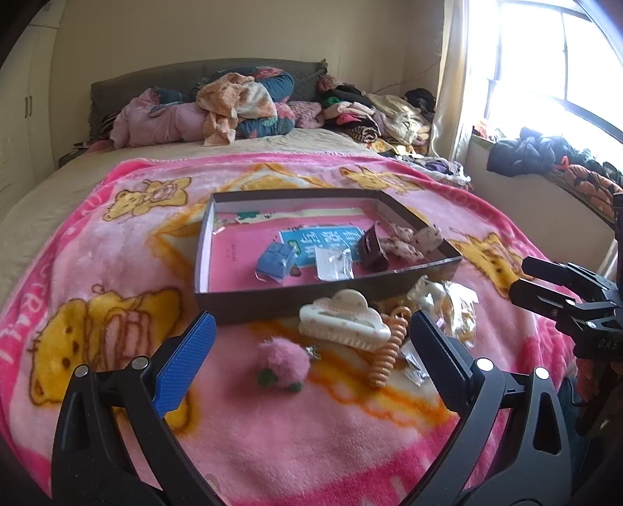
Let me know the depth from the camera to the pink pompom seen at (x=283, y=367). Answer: About 14.3 cm.
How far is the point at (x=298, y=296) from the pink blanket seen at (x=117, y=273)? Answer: approx 23.5 cm
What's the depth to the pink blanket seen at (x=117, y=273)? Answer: About 22.8 cm from the camera.
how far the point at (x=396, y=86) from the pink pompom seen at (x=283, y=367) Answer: 276.8 cm or so.
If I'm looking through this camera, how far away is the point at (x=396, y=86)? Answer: Roughly 202.7 cm from the viewpoint.
